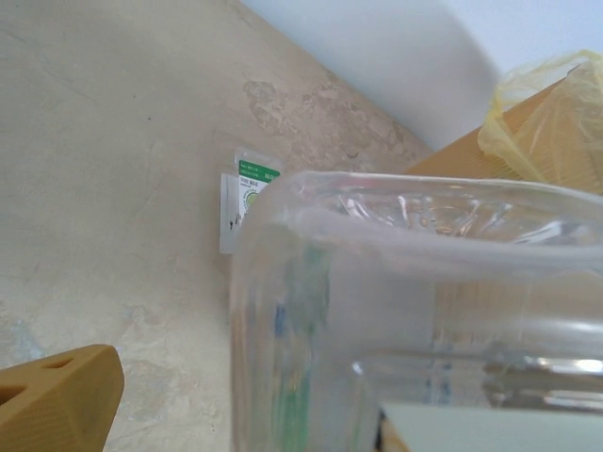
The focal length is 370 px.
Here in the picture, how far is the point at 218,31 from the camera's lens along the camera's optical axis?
1.541ft

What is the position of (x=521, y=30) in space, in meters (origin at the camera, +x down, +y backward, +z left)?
(-0.291, -0.548, -0.338)

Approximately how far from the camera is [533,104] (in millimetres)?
347

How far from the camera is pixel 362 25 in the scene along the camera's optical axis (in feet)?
1.834

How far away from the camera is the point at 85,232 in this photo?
0.295 meters

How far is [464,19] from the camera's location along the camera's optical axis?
1.772 ft

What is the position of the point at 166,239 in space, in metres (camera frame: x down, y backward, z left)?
(0.015, -0.338, 0.121)

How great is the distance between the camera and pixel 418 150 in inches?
28.93

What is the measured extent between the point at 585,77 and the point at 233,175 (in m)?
0.344

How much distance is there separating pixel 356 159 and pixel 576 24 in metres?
0.373

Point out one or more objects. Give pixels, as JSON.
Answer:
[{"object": "clear bottle", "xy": [404, 300]}]

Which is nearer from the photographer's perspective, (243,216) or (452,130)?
(243,216)

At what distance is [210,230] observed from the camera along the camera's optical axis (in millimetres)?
371

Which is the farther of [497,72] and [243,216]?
[497,72]

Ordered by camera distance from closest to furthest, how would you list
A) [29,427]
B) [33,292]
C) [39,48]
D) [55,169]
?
1. [29,427]
2. [33,292]
3. [55,169]
4. [39,48]

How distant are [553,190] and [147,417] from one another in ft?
1.219

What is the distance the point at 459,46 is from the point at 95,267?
1.959 feet

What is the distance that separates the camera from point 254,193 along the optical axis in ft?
1.222
